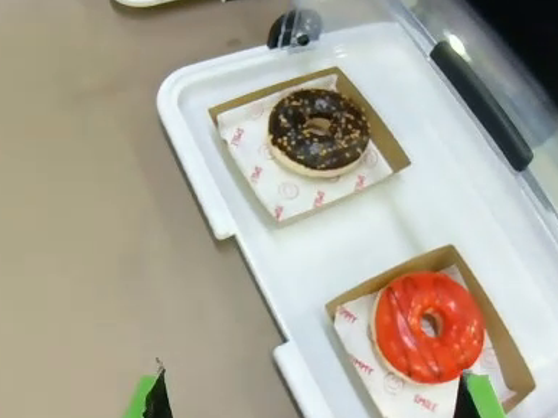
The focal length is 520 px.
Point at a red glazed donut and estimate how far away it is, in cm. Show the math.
Pixel: (418, 299)
Edges: (428, 271), (428, 384)
Size in the image = 384 - 271 = 113 px
Real size: about 9.0 cm
Depth = focal length * real size / size in the image = 520 * 9.0 / 113 = 41.4 cm
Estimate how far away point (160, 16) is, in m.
0.535
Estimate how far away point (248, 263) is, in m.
0.435
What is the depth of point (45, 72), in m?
0.481
